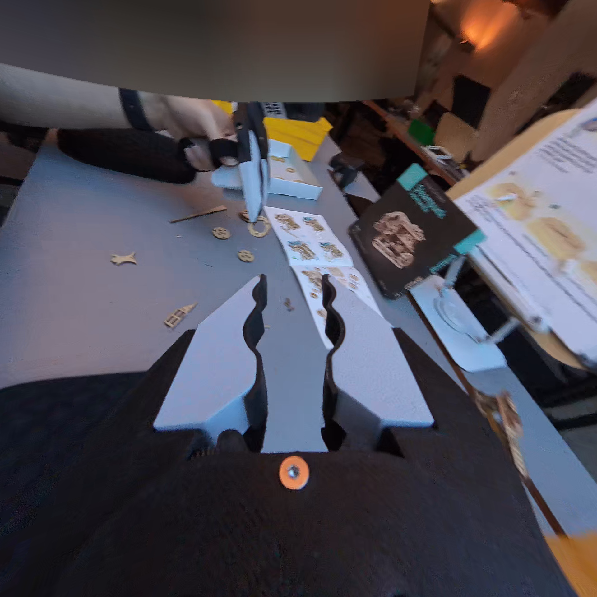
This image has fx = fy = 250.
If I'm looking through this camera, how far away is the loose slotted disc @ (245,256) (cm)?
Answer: 37.8 centimetres
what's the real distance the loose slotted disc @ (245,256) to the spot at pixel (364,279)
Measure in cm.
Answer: 22.3 centimetres
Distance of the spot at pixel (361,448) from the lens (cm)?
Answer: 5.9 centimetres
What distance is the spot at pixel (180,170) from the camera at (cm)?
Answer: 41.6 centimetres
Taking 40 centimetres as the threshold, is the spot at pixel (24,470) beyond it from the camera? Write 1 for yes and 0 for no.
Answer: 0
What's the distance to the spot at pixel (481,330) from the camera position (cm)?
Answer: 52.7 centimetres
